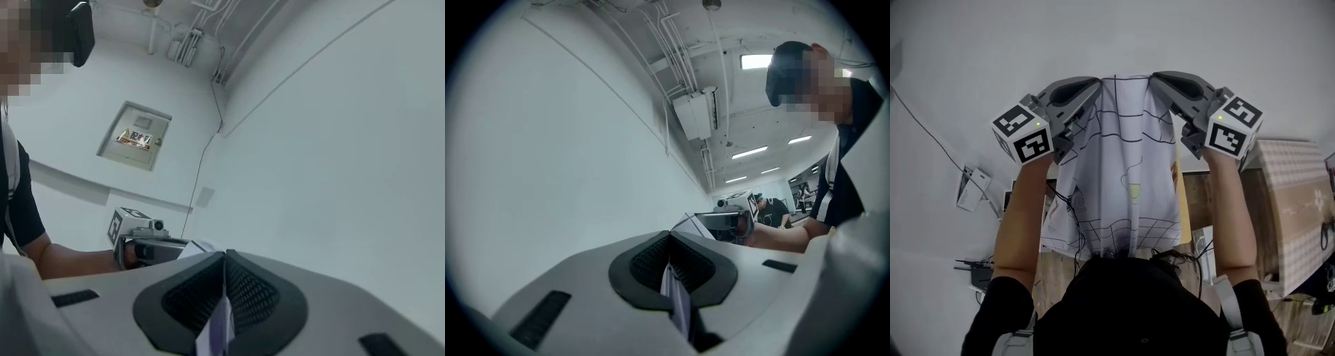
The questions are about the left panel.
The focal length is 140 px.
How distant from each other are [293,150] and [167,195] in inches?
37.05

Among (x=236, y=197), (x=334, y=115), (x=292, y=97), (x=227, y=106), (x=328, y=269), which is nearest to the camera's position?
(x=328, y=269)

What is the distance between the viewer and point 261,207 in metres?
0.61

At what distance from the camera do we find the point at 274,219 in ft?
1.73

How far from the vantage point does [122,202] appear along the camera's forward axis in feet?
3.15

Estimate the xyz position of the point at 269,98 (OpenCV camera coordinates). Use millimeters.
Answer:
(293, -501, 804)

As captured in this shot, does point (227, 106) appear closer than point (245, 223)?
No

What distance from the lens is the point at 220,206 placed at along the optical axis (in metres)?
0.96

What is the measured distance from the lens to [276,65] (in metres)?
0.81

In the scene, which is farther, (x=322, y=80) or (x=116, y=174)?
(x=116, y=174)

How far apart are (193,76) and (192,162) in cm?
112.7

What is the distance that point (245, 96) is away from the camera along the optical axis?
1146 millimetres

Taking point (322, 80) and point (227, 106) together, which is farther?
point (227, 106)

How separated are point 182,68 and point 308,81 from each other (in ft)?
5.10

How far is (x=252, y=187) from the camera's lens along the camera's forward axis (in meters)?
0.71

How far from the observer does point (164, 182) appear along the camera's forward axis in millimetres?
1104

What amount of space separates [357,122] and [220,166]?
94.5 cm

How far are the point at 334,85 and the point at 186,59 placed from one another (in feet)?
5.64

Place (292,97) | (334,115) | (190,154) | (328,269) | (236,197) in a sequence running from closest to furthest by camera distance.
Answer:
(328,269)
(334,115)
(292,97)
(236,197)
(190,154)

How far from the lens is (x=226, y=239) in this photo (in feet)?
2.52

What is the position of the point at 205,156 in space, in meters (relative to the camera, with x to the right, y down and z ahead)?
(-0.154, -0.188, 1.273)

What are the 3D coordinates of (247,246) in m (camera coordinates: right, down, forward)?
(0.114, 0.309, 0.602)

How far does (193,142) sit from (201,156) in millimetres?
158
